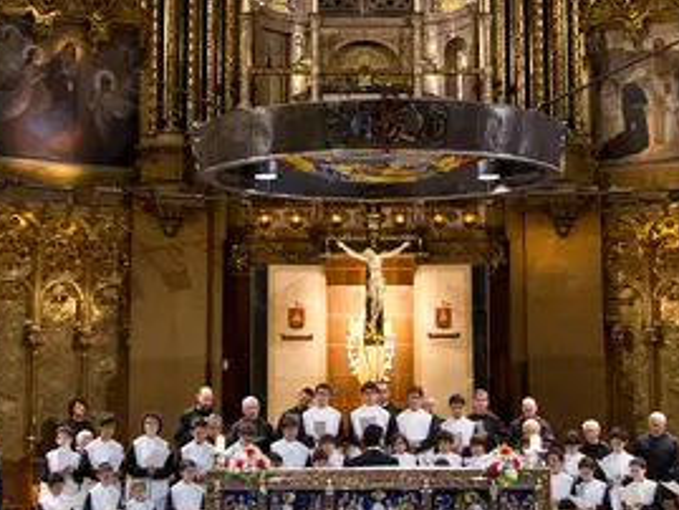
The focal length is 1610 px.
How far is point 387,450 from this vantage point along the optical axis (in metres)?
15.6

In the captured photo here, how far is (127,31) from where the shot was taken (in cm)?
2370

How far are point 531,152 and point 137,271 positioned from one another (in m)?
9.22

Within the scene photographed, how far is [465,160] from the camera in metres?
15.7

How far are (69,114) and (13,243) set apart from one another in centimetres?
210

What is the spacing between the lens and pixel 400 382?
22939 millimetres

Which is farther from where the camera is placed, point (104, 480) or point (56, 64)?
point (56, 64)

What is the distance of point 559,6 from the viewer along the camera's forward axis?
23.2m

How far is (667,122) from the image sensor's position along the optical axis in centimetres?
2301

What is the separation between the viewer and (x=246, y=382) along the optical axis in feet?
74.5

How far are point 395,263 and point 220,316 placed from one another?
8.53ft

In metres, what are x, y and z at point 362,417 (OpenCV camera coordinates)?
(0.24, 1.69, 16.66)

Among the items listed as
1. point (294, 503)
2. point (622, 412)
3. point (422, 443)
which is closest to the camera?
point (294, 503)

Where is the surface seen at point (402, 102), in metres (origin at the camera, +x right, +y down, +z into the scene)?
(0.56, -1.36, 14.28)

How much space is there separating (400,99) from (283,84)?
9.72m

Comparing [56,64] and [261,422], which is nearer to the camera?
[261,422]

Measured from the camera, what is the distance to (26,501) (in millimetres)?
20881

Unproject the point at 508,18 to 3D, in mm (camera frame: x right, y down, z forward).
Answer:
(2470, -3447, 23413)

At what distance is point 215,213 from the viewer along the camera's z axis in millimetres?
22961

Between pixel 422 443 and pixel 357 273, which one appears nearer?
pixel 422 443

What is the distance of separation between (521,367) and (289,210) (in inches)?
157

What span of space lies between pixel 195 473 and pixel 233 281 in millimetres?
6828

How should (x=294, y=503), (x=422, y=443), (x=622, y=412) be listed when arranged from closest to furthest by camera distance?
(x=294, y=503), (x=422, y=443), (x=622, y=412)
